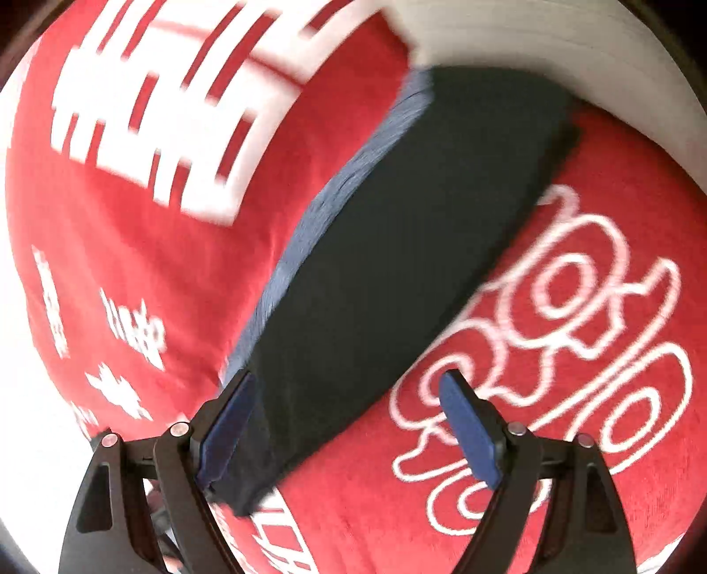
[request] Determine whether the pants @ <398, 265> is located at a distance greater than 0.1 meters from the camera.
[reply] yes
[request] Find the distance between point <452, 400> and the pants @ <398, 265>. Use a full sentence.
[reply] Point <452, 400> and the pants @ <398, 265> are 0.09 meters apart.
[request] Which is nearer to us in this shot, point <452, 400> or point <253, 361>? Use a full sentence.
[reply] Of point <452, 400> and point <253, 361>, the lower depth value goes to point <452, 400>.
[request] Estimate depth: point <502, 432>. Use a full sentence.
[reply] Point <502, 432> has a depth from the camera of 0.07 meters.
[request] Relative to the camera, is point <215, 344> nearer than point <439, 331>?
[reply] no
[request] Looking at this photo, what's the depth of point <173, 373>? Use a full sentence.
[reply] Point <173, 373> has a depth from the camera of 0.47 meters.
